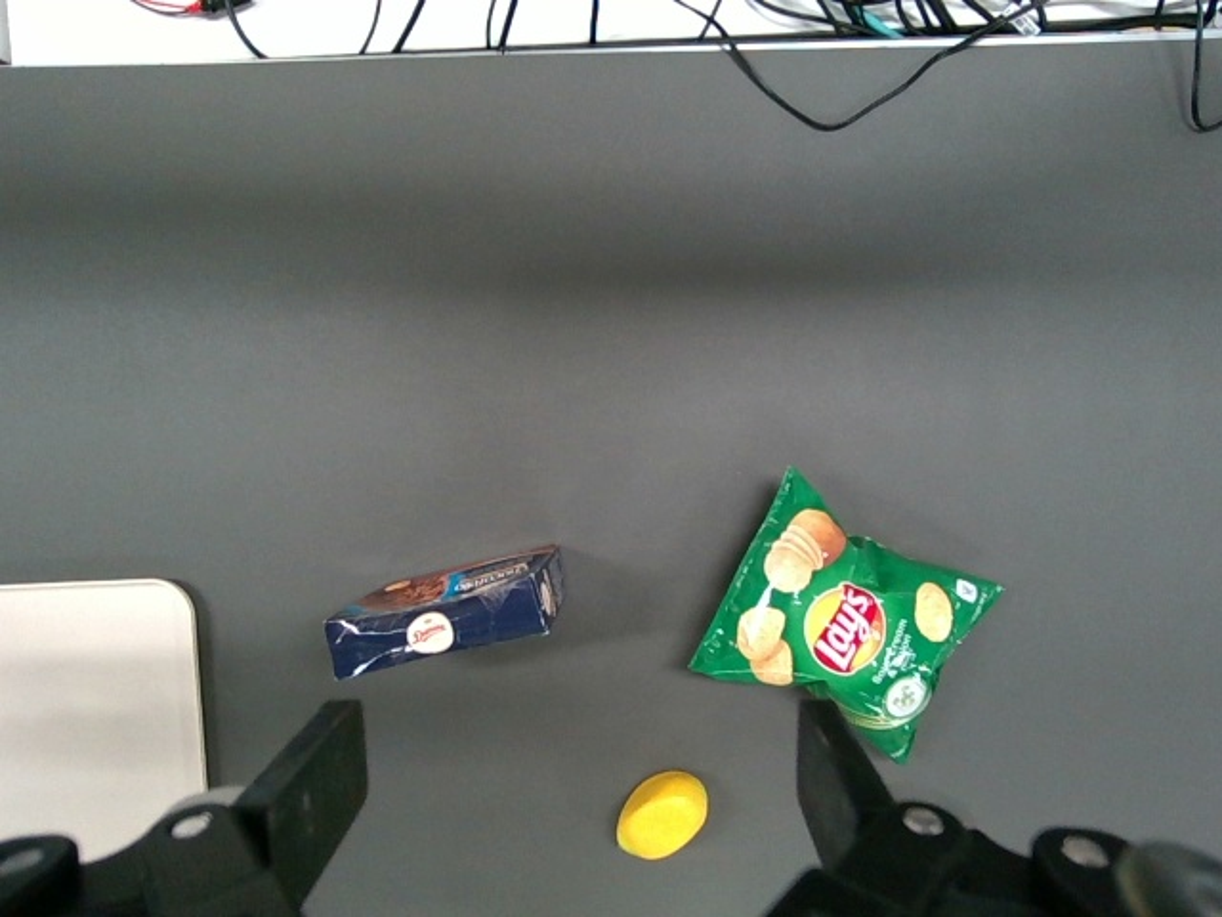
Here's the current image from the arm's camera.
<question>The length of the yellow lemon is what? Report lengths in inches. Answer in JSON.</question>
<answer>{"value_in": 3.2}</answer>
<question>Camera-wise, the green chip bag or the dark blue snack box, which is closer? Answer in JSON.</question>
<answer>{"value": "dark blue snack box"}</answer>
